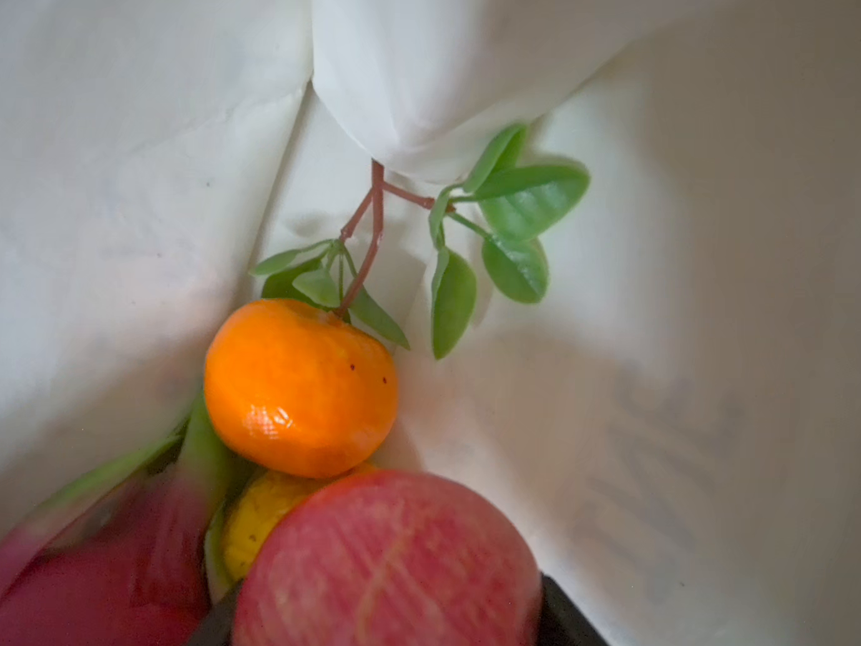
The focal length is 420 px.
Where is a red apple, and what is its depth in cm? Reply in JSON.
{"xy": [379, 634], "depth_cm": 6.9}
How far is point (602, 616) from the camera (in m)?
0.178
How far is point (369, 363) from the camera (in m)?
0.133
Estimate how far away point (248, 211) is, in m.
0.160
